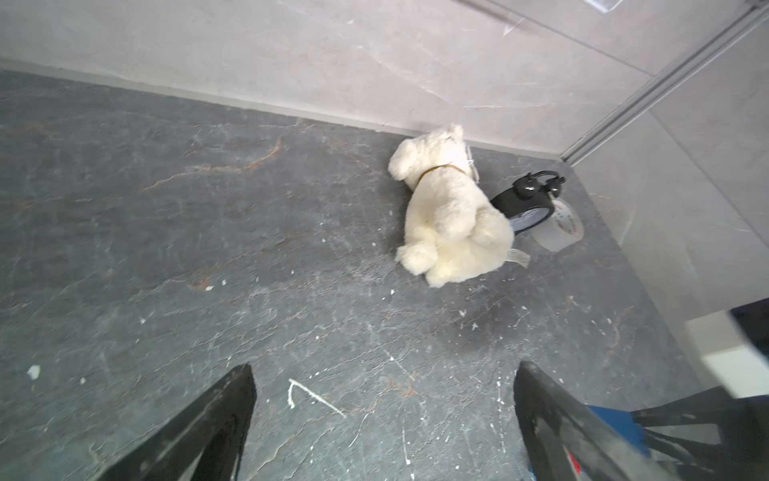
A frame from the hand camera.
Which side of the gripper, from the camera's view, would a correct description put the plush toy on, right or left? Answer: right
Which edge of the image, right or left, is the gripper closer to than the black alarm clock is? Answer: left
